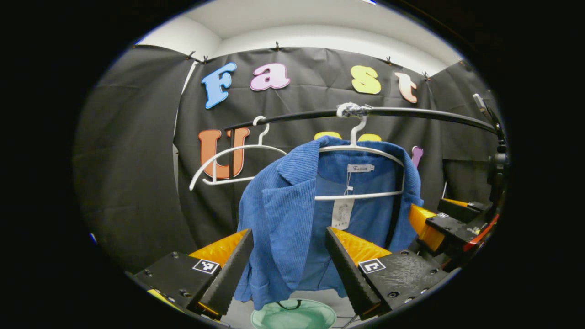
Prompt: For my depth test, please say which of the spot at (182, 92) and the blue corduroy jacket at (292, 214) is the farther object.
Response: the spot at (182, 92)

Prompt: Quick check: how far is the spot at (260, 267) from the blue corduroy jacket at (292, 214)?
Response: 149 millimetres

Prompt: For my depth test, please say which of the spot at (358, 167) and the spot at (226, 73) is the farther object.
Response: the spot at (226, 73)

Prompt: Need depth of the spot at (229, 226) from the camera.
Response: 779 millimetres

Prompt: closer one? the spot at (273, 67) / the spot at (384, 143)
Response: the spot at (384, 143)

